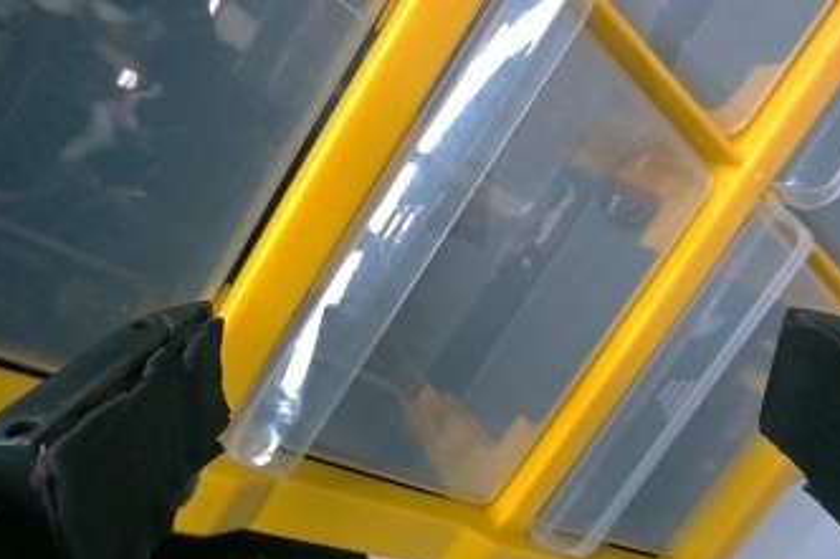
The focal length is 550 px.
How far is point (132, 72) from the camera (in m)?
0.091
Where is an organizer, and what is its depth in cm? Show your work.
Position in the image: (535, 201)
Endpoints: (359, 466), (619, 68)
Apparent size = √((619 - 359)² + (466 - 68)²) = 475 px
Real size ≈ 11.0 cm
Depth = focal length · real size / apparent size = 550 · 11.0 / 475 = 12.7 cm
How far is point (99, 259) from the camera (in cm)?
9.8
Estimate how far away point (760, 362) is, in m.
0.181
